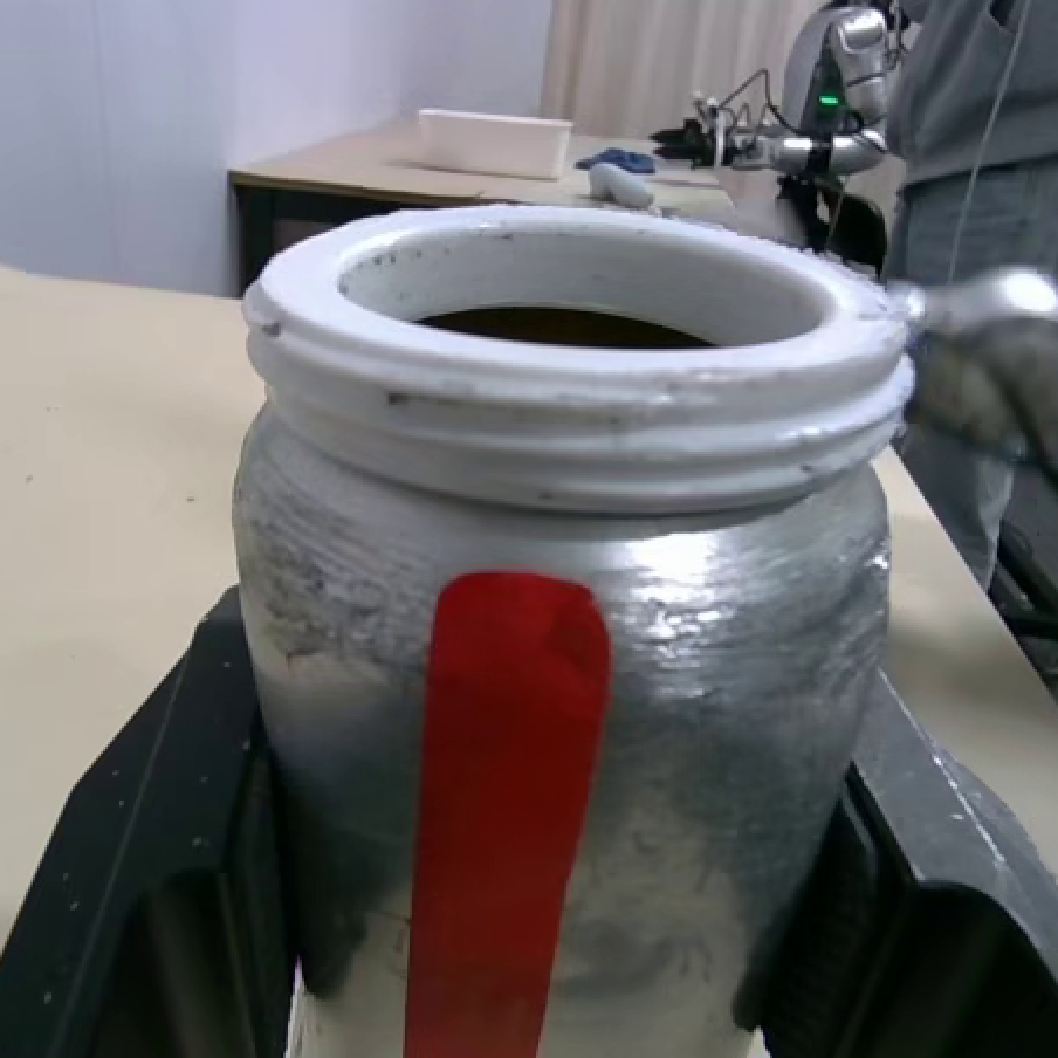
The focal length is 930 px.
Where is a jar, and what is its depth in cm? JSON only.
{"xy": [663, 745], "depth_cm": 5.6}
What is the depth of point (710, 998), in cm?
6.5
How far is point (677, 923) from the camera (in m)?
0.06
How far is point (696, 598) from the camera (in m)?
0.06
